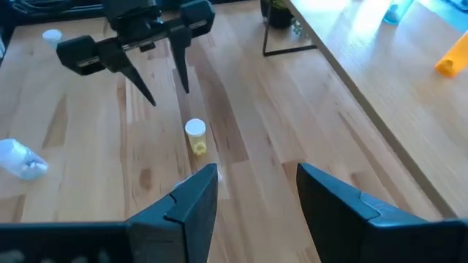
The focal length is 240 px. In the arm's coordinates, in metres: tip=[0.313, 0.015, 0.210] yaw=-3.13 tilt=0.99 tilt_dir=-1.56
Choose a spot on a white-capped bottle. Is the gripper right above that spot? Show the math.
White-capped bottle: pixel (22, 163)
Where the gripper would land: (245, 254)
Gap right in the image ~ -0.286 m
Gap up in the image ~ 0.092 m
Image right, in the arm's axes = (cos(yaw), sin(yaw)) = (cos(-3.13), sin(-3.13)) = (-1.000, -0.012)
Image up, in the arm's axes = (-sin(yaw), cos(yaw)) = (0.012, -1.000)
Move = gap right * image right + gap up * image up = -0.286 * (-1.000, -0.012) + 0.092 * (0.012, -1.000) = (0.287, -0.089) m
Goal = tip + move = (0.313, 0.015) + (0.287, -0.089) = (0.600, -0.074) m
Distance to move = sqrt(0.287**2 + (-0.089)**2) = 0.300 m
Lined up (within 0.02 m)? 0.300 >= 0.02, so no
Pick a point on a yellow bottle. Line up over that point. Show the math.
Yellow bottle: pixel (452, 63)
Where the gripper would land: (245, 254)
Gap right in the image ~ 0.221 m
Gap up in the image ~ 0.163 m
Image right, in the arm's axes = (cos(yaw), sin(yaw)) = (cos(-3.13), sin(-3.13)) = (-1.000, -0.012)
Image up, in the arm's axes = (-sin(yaw), cos(yaw)) = (0.012, -1.000)
Move = gap right * image right + gap up * image up = 0.221 * (-1.000, -0.012) + 0.163 * (0.012, -1.000) = (-0.219, -0.166) m
Goal = tip + move = (0.313, 0.015) + (-0.219, -0.166) = (0.094, -0.151) m
Distance to move = sqrt((-0.219)**2 + (-0.166)**2) = 0.275 m
Lined up before the move (within 0.02 m)? 0.275 >= 0.02, so no
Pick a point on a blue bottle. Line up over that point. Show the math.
Blue bottle: pixel (395, 18)
Where the gripper would land: (245, 254)
Gap right in the image ~ 0.200 m
Gap up in the image ~ 0.263 m
Image right, in the arm's axes = (cos(yaw), sin(yaw)) = (cos(-3.13), sin(-3.13)) = (-1.000, -0.012)
Image up, in the arm's axes = (-sin(yaw), cos(yaw)) = (0.012, -1.000)
Move = gap right * image right + gap up * image up = 0.200 * (-1.000, -0.012) + 0.263 * (0.012, -1.000) = (-0.197, -0.265) m
Goal = tip + move = (0.313, 0.015) + (-0.197, -0.265) = (0.116, -0.250) m
Distance to move = sqrt((-0.197)**2 + (-0.265)**2) = 0.330 m
Lined up before the move (within 0.02 m)? 0.330 >= 0.02, so no
